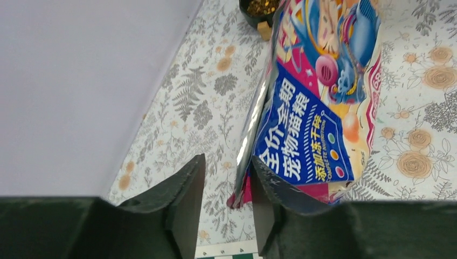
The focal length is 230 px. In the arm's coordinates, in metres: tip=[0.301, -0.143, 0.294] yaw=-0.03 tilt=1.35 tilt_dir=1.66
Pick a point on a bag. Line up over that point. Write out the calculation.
Bag: pixel (311, 143)
Going straight down, the gripper lands at: (308, 209)
Offset right in the image ≈ 0.043 m
Offset up in the image ≈ 0.039 m
Image right, in the arm's axes = (cos(yaw), sin(yaw)) = (cos(-0.03), sin(-0.03)) = (1.000, -0.030)
Image up, in the arm's axes = (-sin(yaw), cos(yaw)) = (0.030, 1.000)
Move = offset right · image right + offset up · image up = 0.043 · (1.000, -0.030) + 0.039 · (0.030, 1.000) = (0.044, 0.038) m
New position = tip + move = (0.301, -0.143) + (0.044, 0.038) = (0.345, -0.105) m
Distance to move = √(0.044² + 0.038²) = 0.058 m
Lined up before the move (within 0.02 m)? 0.058 ≥ 0.02, so no
